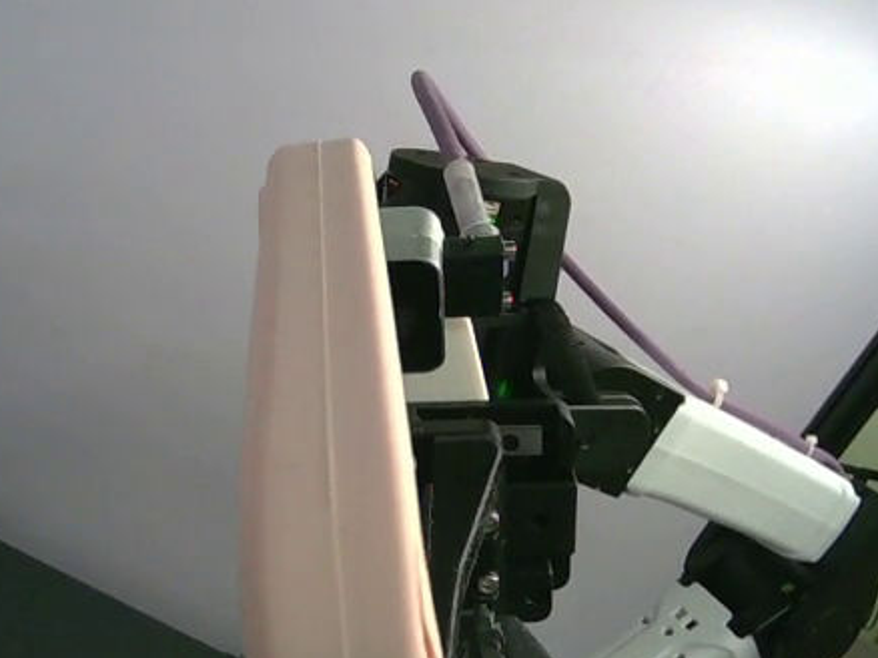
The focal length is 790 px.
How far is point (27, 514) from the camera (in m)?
0.750
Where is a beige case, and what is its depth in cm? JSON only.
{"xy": [339, 618], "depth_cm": 5.7}
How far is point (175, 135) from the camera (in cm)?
67.2
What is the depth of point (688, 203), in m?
0.698
